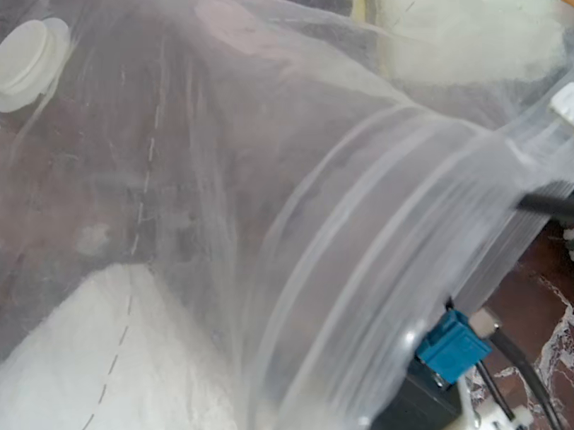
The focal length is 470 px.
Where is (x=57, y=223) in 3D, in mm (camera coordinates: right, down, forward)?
(-125, 4, 250)

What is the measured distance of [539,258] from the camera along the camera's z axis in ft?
1.217

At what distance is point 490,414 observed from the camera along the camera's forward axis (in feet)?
0.480

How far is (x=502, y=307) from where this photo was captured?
0.347 m

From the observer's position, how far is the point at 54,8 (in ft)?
0.919

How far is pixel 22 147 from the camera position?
253mm

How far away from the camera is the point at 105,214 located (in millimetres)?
260

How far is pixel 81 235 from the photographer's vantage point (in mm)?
253

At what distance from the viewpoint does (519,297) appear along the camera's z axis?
35.4 centimetres

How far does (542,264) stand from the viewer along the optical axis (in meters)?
0.370

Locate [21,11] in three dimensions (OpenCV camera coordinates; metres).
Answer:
(-0.158, -0.113, 0.273)
